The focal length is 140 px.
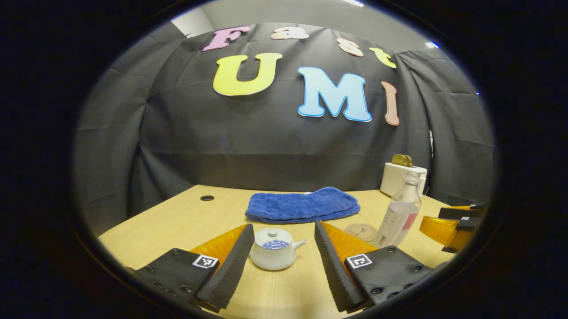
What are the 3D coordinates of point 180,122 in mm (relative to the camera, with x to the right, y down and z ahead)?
(-518, -237, 541)

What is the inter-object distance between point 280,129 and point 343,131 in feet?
0.97

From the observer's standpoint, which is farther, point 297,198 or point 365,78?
point 365,78

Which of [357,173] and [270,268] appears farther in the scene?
[357,173]

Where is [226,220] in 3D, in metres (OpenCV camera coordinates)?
(-0.168, 0.187, 0.359)

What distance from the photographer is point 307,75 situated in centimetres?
57.7

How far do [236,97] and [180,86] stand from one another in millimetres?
373

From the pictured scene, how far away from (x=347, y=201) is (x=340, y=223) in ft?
0.34

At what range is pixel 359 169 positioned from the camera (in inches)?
25.10

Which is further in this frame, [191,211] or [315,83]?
[315,83]

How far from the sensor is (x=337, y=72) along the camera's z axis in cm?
57.1

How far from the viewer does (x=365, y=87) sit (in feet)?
1.87

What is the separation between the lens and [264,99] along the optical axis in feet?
1.92

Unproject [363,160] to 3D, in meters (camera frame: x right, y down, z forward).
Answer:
(0.394, -0.019, 0.631)

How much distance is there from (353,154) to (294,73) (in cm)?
55.0

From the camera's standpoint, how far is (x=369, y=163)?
63.1 centimetres

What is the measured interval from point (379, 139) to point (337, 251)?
2.426 feet

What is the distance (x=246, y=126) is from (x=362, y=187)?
0.66 metres

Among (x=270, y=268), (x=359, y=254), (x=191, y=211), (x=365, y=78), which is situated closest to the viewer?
(x=359, y=254)

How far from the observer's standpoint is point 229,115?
579 millimetres

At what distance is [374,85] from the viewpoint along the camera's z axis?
566mm

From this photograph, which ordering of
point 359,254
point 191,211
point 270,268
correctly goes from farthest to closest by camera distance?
point 191,211
point 270,268
point 359,254

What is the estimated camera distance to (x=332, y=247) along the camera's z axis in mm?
88
